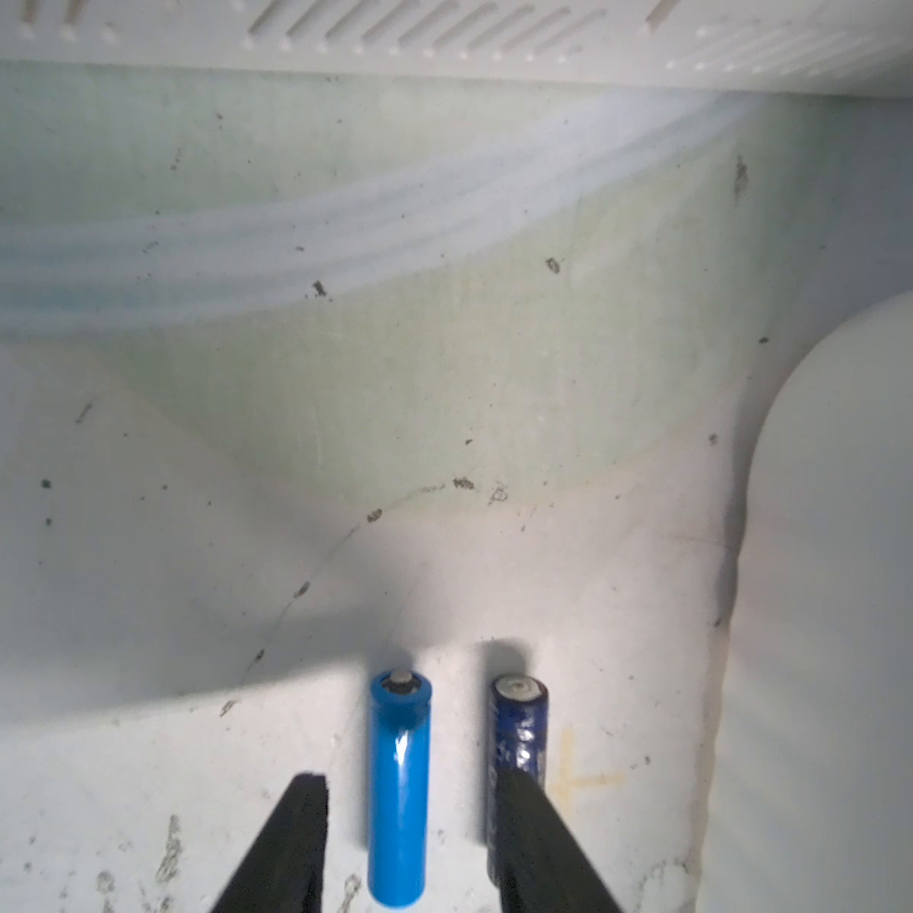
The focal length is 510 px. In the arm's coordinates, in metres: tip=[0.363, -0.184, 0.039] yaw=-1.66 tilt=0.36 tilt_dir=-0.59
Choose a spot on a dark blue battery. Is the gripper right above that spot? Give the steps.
Dark blue battery: at (515, 695)
Going straight down, the gripper lands at: (401, 724)
Gap right in the picture ≈ 0.026 m
Gap up in the picture ≈ 0.003 m
Picture right, in the arm's axes = (cos(yaw), sin(yaw)) = (cos(-1.66), sin(-1.66)) = (-0.089, -0.996)
Picture up, in the arm's axes = (-sin(yaw), cos(yaw)) = (0.996, -0.089)
Move = gap right · picture right + gap up · picture up = 0.026 · (-0.089, -0.996) + 0.003 · (0.996, -0.089) = (0.001, -0.026) m
Goal = tip + move = (0.363, -0.184) + (0.001, -0.026) = (0.364, -0.210) m
Distance to move = √(0.001² + (-0.026)²) = 0.026 m
Lined up (within 0.02 m)? 0.026 ≥ 0.02, so no
